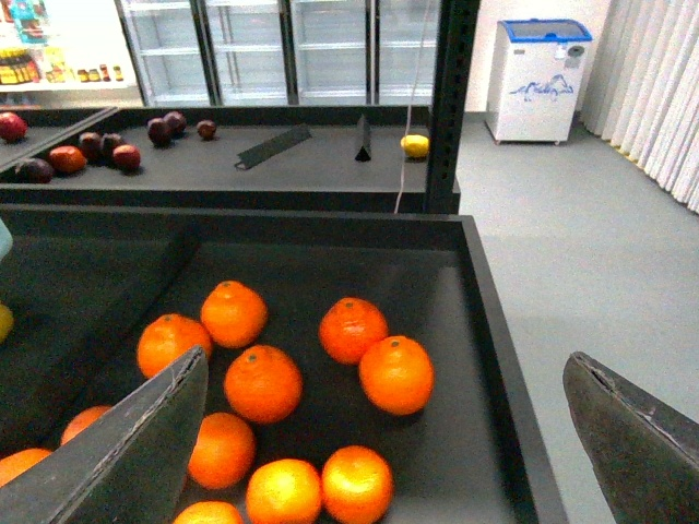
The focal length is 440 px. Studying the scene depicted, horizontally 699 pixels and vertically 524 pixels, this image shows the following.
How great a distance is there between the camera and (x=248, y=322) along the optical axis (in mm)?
633

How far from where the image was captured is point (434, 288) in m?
0.784

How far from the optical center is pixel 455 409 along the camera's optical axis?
561 mm

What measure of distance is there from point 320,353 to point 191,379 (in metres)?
0.575

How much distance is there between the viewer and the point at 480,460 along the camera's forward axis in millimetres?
499

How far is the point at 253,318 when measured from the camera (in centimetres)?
64.1

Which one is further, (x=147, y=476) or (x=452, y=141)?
(x=452, y=141)

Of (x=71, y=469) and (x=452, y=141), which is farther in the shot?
(x=452, y=141)

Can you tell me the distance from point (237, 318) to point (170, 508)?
0.554m

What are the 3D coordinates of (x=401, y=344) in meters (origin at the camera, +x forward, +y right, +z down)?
(0.540, 0.064, 0.096)

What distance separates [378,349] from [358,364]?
69 mm

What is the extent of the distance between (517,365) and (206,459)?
1.263 feet

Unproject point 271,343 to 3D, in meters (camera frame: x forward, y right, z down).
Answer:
(0.674, -0.122, 0.118)

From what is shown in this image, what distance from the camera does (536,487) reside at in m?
0.410

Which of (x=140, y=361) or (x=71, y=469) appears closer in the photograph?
(x=71, y=469)

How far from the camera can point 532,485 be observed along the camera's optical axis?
413 mm

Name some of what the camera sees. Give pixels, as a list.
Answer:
- white freezer [544,78]
- back shelf [306,164]
- lemon [415,145]

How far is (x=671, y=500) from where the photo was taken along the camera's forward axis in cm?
7.1
